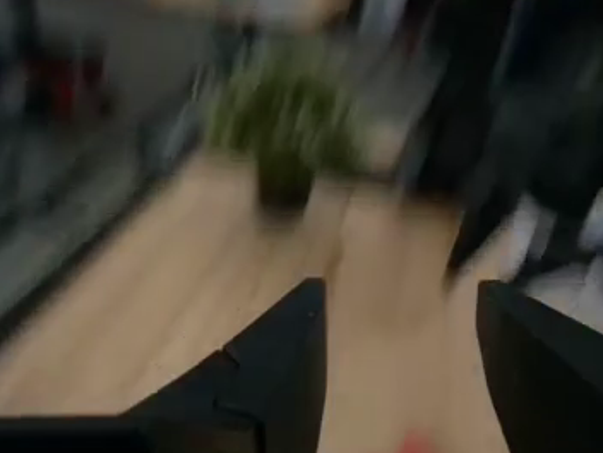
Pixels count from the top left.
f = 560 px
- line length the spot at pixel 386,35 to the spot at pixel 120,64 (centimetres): 204
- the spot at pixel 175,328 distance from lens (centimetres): 54
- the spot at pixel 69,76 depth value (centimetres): 259
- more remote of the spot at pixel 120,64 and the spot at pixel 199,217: spot at pixel 120,64
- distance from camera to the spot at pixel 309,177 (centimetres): 62
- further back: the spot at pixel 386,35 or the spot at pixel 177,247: spot at pixel 386,35
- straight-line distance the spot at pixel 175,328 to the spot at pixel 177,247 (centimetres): 13
